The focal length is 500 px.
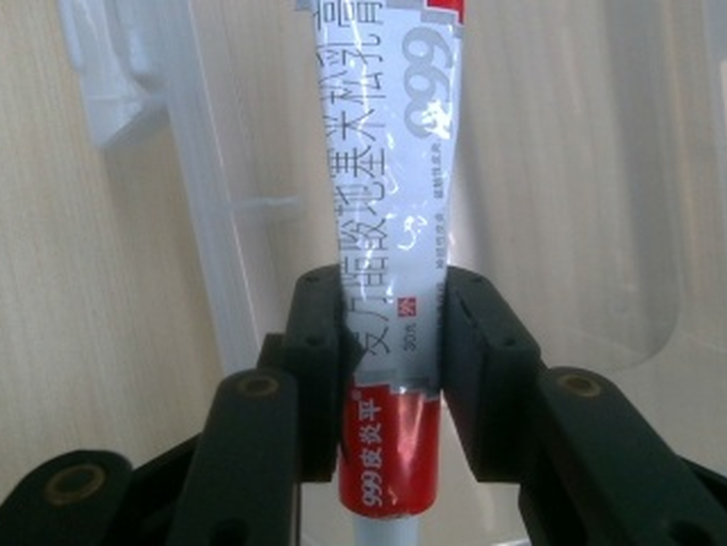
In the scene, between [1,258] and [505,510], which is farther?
[505,510]

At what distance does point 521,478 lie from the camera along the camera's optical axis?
0.077m

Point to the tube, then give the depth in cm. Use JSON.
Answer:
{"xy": [391, 205], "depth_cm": 8.4}

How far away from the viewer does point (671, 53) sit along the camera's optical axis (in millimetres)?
218

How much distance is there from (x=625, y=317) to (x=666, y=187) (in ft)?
0.197

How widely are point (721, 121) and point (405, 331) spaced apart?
217 millimetres

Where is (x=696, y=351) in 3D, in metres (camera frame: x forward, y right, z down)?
(0.233, 0.153, 0.036)

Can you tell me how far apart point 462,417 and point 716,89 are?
222 mm

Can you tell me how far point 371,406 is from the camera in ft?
0.291

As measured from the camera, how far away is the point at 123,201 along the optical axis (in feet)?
0.640

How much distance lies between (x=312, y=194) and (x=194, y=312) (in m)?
0.069

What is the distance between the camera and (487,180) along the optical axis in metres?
0.213

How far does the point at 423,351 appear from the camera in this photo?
8.9 cm

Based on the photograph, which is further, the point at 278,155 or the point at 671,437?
the point at 671,437

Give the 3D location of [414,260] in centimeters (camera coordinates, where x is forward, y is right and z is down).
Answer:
(8.6, 0.9, -0.2)

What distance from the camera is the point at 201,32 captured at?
0.193 metres

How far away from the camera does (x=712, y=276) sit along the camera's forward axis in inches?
9.08

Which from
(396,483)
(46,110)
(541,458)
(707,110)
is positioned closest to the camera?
(541,458)

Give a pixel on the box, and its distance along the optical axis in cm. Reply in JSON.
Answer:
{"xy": [587, 205], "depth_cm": 22.0}
